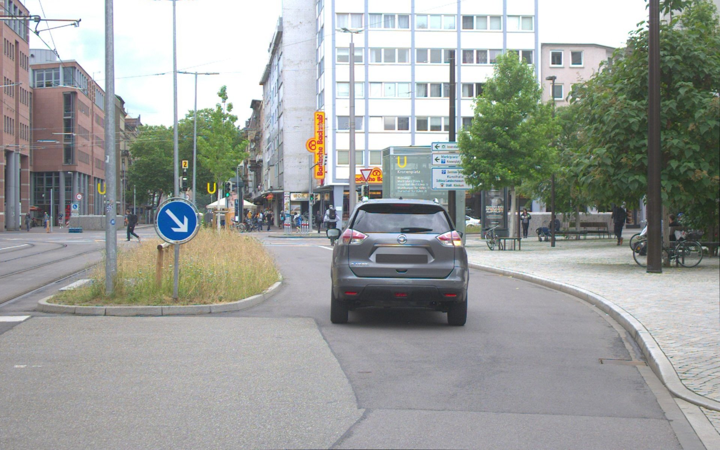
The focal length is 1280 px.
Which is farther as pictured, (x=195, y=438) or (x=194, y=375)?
(x=194, y=375)

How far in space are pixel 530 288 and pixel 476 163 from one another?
984 inches

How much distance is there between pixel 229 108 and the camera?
56.9 m

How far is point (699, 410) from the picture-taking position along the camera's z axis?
10.2 metres

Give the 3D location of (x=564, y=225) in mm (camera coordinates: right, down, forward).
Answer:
(9966, 238, 61937)

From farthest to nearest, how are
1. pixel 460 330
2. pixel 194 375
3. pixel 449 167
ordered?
pixel 449 167 > pixel 460 330 > pixel 194 375

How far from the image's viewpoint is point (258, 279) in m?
22.1

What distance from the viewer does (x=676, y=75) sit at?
33.4m

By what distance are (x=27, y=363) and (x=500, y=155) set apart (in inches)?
1533

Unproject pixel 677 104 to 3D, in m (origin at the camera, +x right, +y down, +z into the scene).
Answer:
(7.90, -2.85, 31.77)

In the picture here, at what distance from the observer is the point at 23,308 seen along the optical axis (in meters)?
19.2

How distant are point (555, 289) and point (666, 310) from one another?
6.94m

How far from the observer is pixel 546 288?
25879mm

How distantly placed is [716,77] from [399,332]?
60.1ft

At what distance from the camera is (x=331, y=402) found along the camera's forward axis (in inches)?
395

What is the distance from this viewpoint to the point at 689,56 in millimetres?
31429

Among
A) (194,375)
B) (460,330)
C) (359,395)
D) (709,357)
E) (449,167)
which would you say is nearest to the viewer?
(359,395)

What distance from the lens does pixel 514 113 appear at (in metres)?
49.6

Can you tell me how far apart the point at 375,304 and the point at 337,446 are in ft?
27.0

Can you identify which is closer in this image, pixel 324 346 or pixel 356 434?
pixel 356 434

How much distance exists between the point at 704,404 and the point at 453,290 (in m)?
5.83

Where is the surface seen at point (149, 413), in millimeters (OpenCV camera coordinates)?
(-1523, 1405, 9399)

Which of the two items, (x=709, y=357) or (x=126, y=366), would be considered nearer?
(x=126, y=366)
